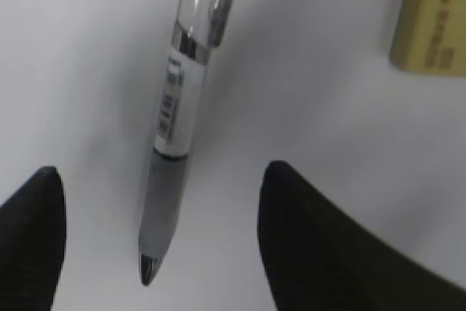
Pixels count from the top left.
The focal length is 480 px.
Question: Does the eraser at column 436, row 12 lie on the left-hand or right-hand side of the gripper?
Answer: Right

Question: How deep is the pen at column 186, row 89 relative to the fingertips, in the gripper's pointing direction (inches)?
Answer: About 1.2 in

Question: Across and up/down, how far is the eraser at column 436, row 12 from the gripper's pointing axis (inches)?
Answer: Right: 2.9 in; up: 1.6 in

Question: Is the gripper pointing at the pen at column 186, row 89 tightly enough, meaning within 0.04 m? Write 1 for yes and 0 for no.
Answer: 1

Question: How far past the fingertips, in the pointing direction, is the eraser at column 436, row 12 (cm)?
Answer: About 2.5 cm

